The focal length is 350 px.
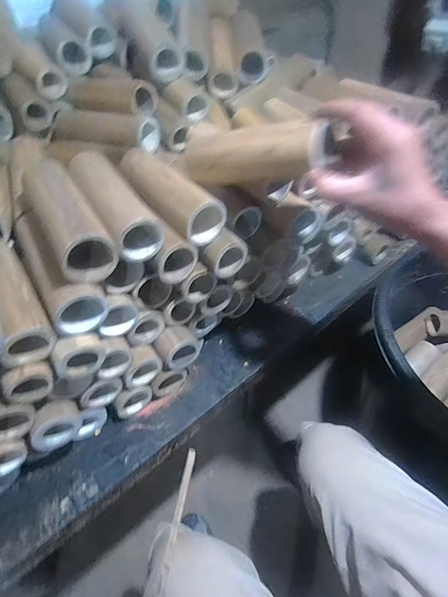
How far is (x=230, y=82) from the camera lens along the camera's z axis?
0.612 metres

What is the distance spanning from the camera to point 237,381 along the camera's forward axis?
1.775 ft

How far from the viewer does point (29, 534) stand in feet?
2.426

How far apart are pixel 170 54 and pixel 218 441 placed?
2.851 ft

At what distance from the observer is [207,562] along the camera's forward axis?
0.395m

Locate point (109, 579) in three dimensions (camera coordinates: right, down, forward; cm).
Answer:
(-26.3, 64.6, 80.5)

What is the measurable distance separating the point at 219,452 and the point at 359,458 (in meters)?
0.549

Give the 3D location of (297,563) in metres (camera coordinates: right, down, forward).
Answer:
(0.170, 0.613, 0.809)

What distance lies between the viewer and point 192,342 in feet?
1.616

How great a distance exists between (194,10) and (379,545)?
828mm

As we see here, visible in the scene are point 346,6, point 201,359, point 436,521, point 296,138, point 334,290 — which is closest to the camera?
point 296,138

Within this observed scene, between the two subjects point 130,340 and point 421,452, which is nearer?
point 130,340

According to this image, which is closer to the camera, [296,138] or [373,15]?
[296,138]

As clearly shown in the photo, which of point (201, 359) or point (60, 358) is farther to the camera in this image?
point (201, 359)

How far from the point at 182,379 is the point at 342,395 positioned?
30.08 inches

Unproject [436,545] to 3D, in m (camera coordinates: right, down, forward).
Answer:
(0.238, 0.277, 0.393)

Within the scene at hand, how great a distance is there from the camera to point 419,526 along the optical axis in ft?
1.337

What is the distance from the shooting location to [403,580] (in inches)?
15.20

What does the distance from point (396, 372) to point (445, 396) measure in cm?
20.4

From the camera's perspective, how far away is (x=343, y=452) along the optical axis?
473 mm

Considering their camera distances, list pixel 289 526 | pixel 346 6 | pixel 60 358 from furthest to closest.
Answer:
pixel 346 6, pixel 289 526, pixel 60 358

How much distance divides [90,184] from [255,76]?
38.1cm

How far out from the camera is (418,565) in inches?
14.84
